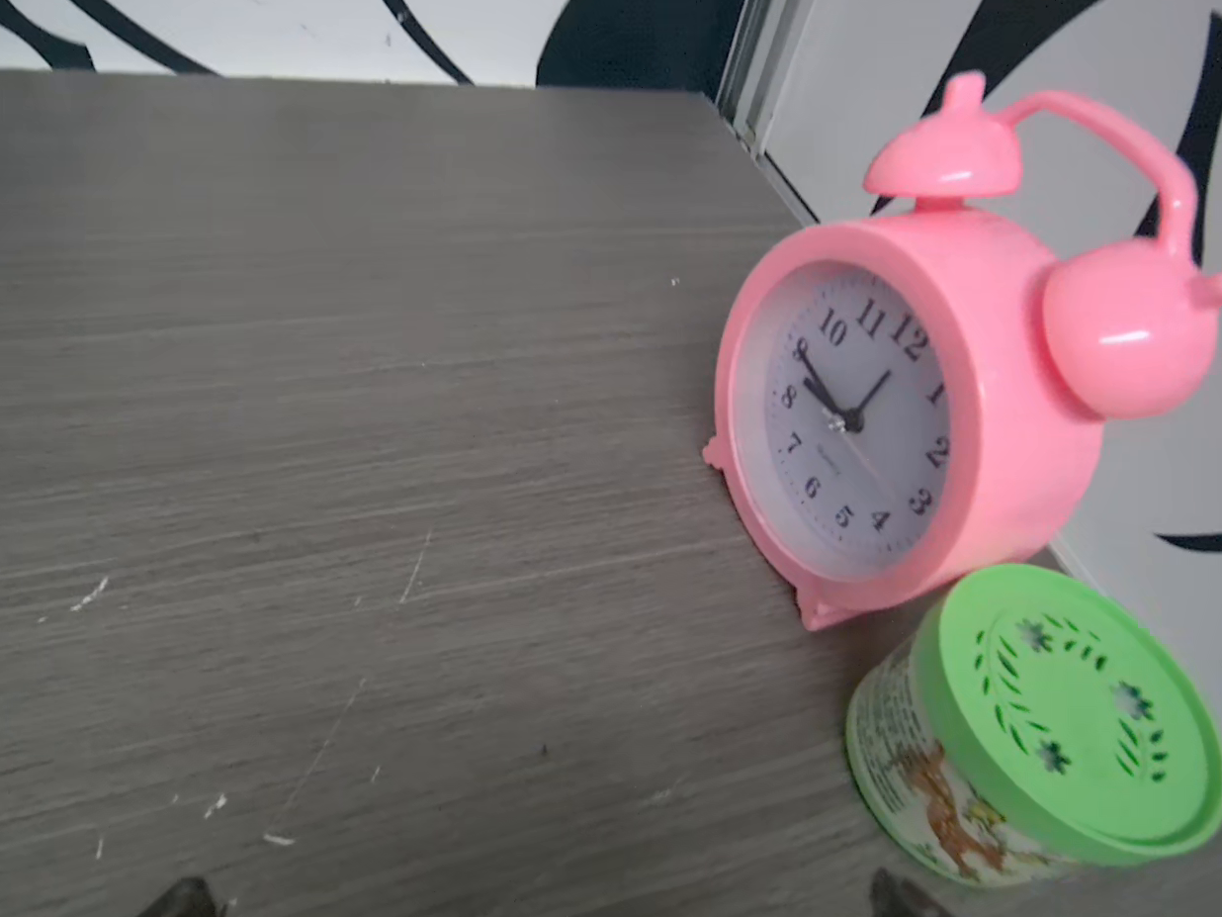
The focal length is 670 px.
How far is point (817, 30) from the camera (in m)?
0.423
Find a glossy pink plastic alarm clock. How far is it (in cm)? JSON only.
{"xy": [908, 415], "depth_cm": 18.6}
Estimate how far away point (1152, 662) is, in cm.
16.6
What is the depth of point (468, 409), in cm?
25.3
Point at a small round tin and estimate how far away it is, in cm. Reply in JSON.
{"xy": [1060, 733], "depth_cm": 15.6}
